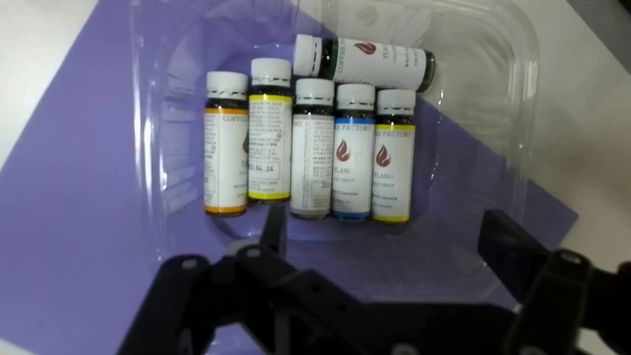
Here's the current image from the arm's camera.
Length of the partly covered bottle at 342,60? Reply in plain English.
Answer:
The object referred to as the partly covered bottle at 342,60 is roughly 7.9 cm long.
